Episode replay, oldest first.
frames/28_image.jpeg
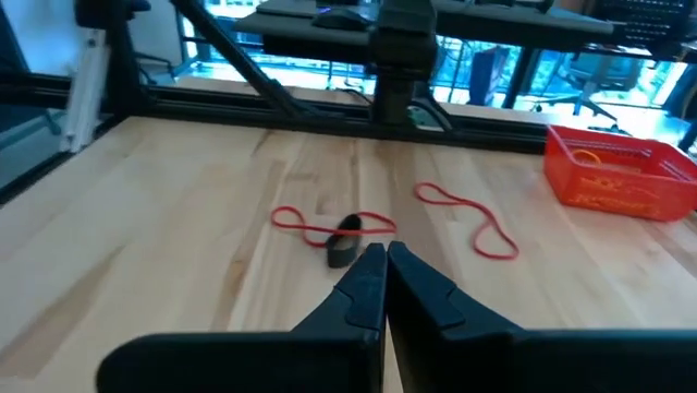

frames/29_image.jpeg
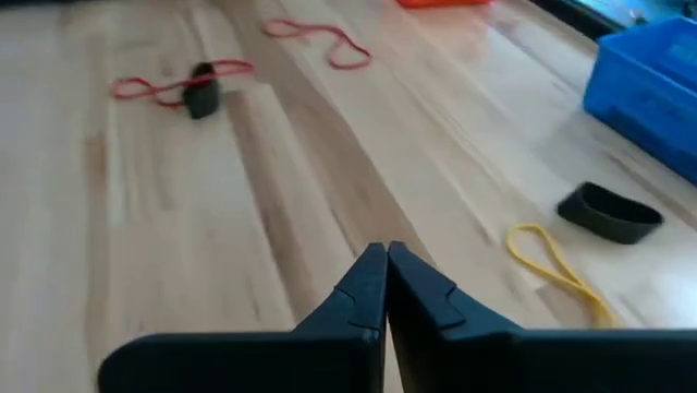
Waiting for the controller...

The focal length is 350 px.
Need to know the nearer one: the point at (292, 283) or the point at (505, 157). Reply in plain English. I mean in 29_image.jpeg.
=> The point at (292, 283), by the look of it.
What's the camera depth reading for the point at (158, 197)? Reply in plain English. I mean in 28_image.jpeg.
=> Looks like 34.0 cm.
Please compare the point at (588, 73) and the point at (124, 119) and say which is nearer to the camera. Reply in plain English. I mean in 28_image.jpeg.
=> Should be the point at (124, 119).
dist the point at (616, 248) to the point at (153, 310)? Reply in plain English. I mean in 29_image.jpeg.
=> roughly 27.8 cm
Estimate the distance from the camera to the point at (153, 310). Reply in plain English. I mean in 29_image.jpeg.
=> Roughly 18.4 cm from the viewpoint.
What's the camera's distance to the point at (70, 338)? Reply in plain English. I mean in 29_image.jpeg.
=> Approximately 17.3 cm.
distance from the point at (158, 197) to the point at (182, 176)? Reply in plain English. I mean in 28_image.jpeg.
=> 4.1 cm or so.
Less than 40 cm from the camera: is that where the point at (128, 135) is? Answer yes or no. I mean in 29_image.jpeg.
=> Yes
